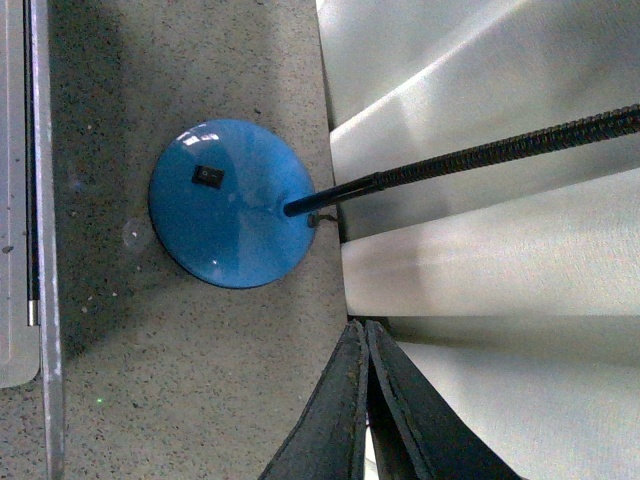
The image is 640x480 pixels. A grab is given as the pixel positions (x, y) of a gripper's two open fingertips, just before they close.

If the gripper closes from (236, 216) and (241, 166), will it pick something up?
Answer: No

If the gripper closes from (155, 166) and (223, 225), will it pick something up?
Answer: No

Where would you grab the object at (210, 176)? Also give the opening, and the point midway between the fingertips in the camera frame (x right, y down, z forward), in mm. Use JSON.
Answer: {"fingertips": [[197, 203], [210, 159]], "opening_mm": 37, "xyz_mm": [-88, -48, 301]}

